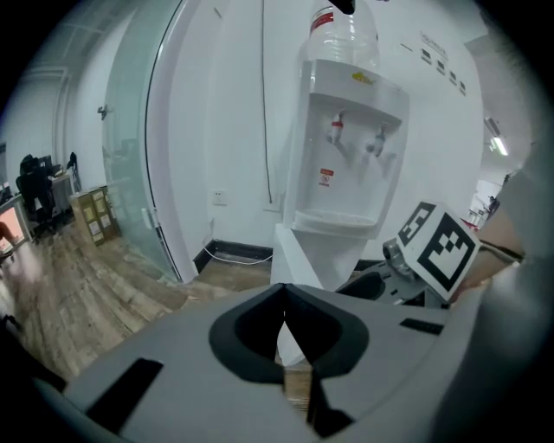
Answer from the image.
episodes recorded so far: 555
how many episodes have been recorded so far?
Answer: 555 episodes have been recorded so far.
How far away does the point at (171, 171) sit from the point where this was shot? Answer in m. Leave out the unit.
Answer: 0.404
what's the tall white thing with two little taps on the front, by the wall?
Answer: a water dispenser
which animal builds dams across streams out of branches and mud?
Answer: a beaver
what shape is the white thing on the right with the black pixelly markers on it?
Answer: it's shaped like a cube.
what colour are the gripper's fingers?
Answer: black
